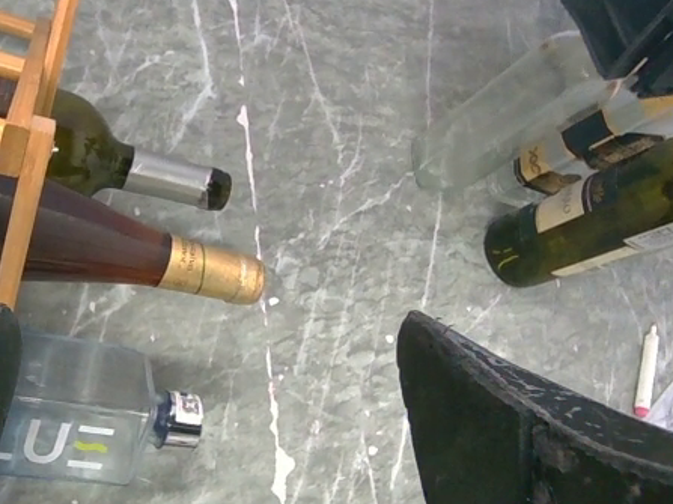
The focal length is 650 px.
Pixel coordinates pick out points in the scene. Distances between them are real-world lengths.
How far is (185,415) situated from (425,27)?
0.521 meters

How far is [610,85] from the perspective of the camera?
55.8 cm

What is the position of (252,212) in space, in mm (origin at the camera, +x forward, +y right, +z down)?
(535, -71, -33)

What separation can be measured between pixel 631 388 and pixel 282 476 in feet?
1.336

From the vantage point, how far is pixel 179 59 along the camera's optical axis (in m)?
0.543

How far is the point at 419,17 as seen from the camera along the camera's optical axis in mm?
723

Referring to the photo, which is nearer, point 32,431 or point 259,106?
point 32,431

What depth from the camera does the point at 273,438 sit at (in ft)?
1.594

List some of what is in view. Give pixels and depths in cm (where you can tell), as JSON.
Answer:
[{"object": "pale label", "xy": [560, 209], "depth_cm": 59.4}, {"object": "silver-grey capsule", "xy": [169, 178], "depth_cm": 40.4}, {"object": "clear glass bottle", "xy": [515, 109]}]

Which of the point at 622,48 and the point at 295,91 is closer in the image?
the point at 622,48

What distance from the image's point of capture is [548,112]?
59.2cm

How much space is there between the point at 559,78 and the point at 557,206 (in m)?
0.108

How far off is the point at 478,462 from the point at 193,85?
19.22 inches

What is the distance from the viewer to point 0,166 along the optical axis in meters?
0.216

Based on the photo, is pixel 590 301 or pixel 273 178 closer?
pixel 273 178

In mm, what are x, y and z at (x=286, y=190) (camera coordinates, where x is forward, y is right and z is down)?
(560, -44, -53)

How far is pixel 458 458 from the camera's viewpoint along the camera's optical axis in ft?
0.386

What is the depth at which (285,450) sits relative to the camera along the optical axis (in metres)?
0.488
